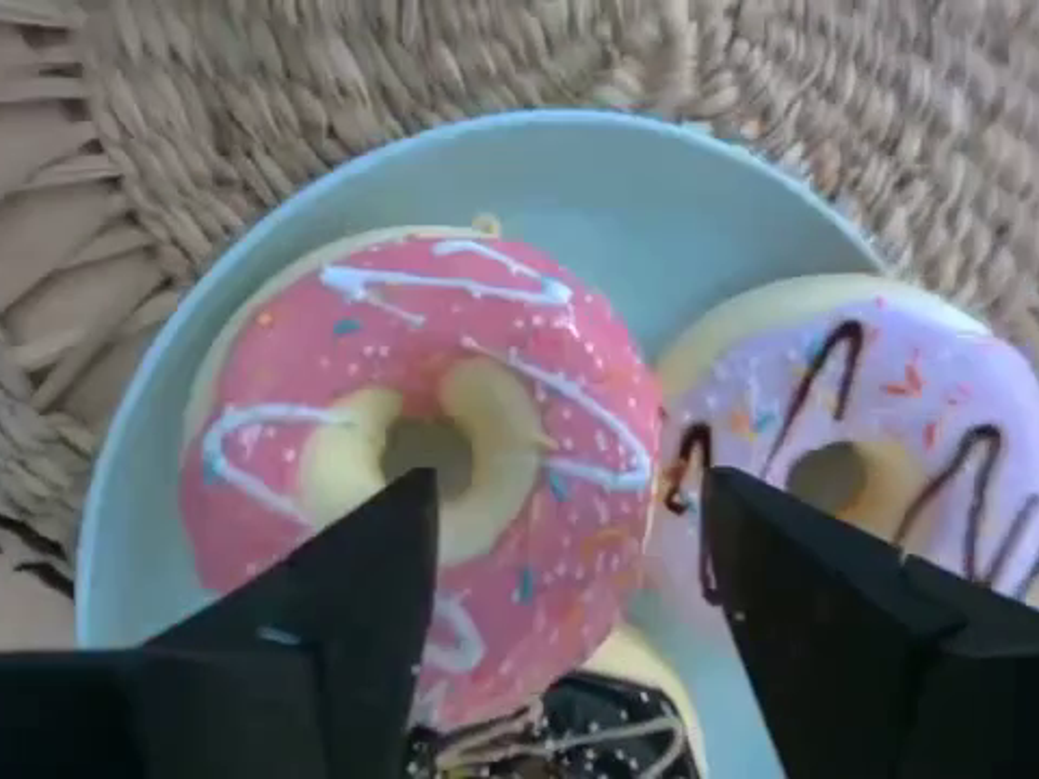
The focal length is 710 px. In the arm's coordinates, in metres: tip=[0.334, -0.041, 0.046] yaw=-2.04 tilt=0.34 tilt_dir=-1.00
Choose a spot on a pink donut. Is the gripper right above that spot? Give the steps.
Pink donut: at (559, 516)
Going straight down, the gripper lands at: (584, 502)
Error right in the image ≈ -0.004 m
Error up in the image ≈ -0.002 m
Image right, in the arm's axes = (cos(yaw), sin(yaw)) = (cos(-2.04), sin(-2.04)) = (-0.452, -0.892)
Image up, in the arm's axes = (-sin(yaw), cos(yaw)) = (0.892, -0.452)
Move = error right * image right + error up * image up = -0.004 * (-0.452, -0.892) + (-0.002) * (0.892, -0.452) = (0.000, 0.004) m
Goal = tip + move = (0.334, -0.041) + (0.000, 0.004) = (0.334, -0.037) m
Distance to move = sqrt(0.000^2 + 0.004^2) = 0.004 m
Lined up (within 0.02 m)? 0.004 < 0.02, so yes
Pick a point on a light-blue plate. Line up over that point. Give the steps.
Light-blue plate: at (137, 552)
Going straight down, the gripper lands at: (584, 502)
Error right in the image ≈ -0.076 m
Error up in the image ≈ -0.012 m
Image right, in the arm's axes = (cos(yaw), sin(yaw)) = (cos(-2.04), sin(-2.04)) = (-0.452, -0.892)
Image up, in the arm's axes = (-sin(yaw), cos(yaw)) = (0.892, -0.452)
Move = error right * image right + error up * image up = -0.076 * (-0.452, -0.892) + (-0.012) * (0.892, -0.452) = (0.024, 0.073) m
Goal = tip + move = (0.334, -0.041) + (0.024, 0.073) = (0.358, 0.032) m
Distance to move = sqrt(0.024^2 + 0.073^2) = 0.077 m
Already lined up (within 0.02 m)? 0.077 >= 0.02, so no
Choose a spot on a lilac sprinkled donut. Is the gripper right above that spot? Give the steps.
Lilac sprinkled donut: at (871, 468)
Going straight down, the gripper lands at: (584, 502)
Error right in the image ≈ 0.061 m
Error up in the image ≈ 0.001 m
Image right, in the arm's axes = (cos(yaw), sin(yaw)) = (cos(-2.04), sin(-2.04)) = (-0.452, -0.892)
Image up, in the arm's axes = (-sin(yaw), cos(yaw)) = (0.892, -0.452)
Move = error right * image right + error up * image up = 0.061 * (-0.452, -0.892) + 0.001 * (0.892, -0.452) = (-0.027, -0.055) m
Goal = tip + move = (0.334, -0.041) + (-0.027, -0.055) = (0.307, -0.096) m
Distance to move = sqrt((-0.027)^2 + (-0.055)^2) = 0.061 m
Lined up (within 0.02 m)? 0.061 >= 0.02, so no
